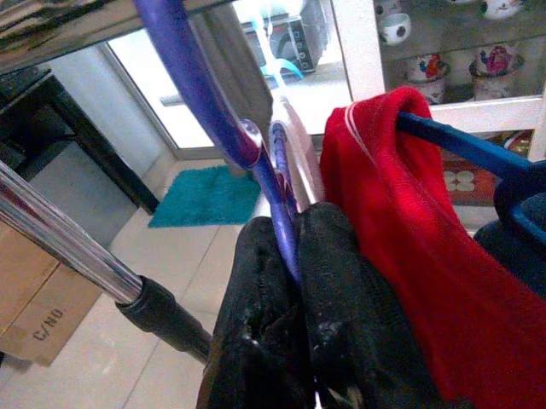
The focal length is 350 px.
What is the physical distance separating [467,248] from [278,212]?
52 mm

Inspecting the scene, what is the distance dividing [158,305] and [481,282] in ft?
0.69

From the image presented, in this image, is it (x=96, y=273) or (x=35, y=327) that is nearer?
(x=96, y=273)

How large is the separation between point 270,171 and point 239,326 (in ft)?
0.10

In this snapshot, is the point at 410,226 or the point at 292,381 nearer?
the point at 292,381

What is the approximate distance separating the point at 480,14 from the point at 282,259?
0.70m

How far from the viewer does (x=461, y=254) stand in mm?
92

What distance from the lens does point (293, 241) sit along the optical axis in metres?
0.07

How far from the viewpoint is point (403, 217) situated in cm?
10.6

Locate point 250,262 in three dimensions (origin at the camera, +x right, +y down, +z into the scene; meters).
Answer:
(-0.006, 0.013, 0.072)

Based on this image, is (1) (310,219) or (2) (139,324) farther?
(2) (139,324)

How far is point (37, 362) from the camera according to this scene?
1125mm

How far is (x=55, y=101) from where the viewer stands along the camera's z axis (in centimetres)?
113.4

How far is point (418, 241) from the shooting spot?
101mm

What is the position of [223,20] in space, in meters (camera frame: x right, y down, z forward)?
(-0.140, -0.473, 0.887)

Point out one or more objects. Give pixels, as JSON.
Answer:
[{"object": "red garment", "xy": [409, 230]}, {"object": "purple hanger", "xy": [255, 161]}]

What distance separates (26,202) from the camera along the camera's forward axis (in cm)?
17.4

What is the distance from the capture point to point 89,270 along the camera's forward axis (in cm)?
20.0
